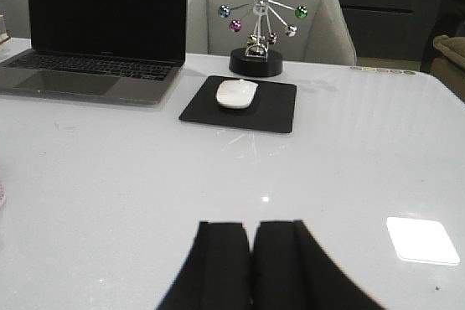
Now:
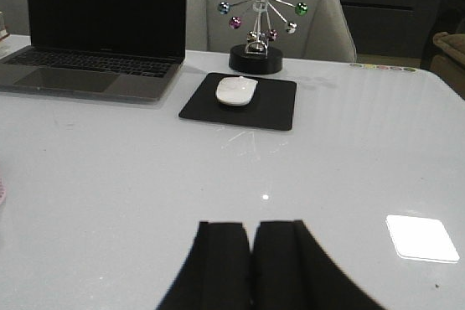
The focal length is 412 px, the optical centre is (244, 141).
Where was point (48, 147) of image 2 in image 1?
[48, 149]
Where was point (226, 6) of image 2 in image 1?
[226, 9]
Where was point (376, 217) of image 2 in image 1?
[377, 219]
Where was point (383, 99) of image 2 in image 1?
[383, 101]
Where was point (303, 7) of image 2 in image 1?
[303, 10]
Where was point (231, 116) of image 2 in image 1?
[231, 118]
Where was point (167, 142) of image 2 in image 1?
[167, 145]
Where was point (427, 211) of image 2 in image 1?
[428, 213]
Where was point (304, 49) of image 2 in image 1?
[304, 52]
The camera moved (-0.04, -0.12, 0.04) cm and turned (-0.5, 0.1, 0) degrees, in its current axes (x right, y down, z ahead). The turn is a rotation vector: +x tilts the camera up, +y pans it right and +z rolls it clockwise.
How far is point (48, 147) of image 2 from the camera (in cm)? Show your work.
In image 1: (48, 149)
Lens distortion: small
Corrected for the turn = (48, 149) rotated by (0.5, -0.1, 0) degrees = (47, 145)
Parallax in y = 145 - 147 = -2 px, too small to triangulate
Estimated depth ≈ 49.3 cm
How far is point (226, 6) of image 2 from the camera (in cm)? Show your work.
In image 1: (226, 9)
Lens distortion: small
Corrected for the turn = (226, 9) rotated by (0.5, -0.1, 0) degrees = (225, 5)
Parallax in x = 225 - 226 = -1 px, too small to triangulate
Estimated depth ≈ 77.3 cm
